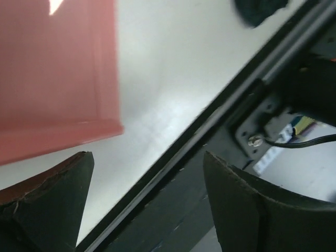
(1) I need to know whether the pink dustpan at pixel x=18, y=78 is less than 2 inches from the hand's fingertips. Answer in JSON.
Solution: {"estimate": false}
